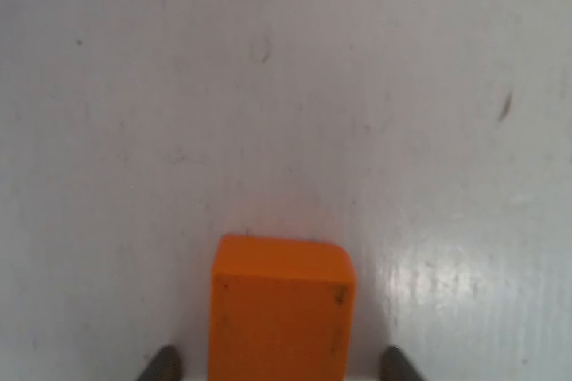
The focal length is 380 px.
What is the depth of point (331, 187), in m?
0.083
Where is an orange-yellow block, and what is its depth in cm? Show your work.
Position in the image: (281, 283)
Edge pixels: (209, 347), (347, 352)
Span in pixels = √((347 - 209)² + (352 - 347)²) = 138 px
Actual span ≈ 2.6 cm
Depth = focal length · actual span / span in pixels = 380 · 2.6 / 138 = 7.2 cm
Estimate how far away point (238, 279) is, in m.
0.069
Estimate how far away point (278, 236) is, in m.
0.086
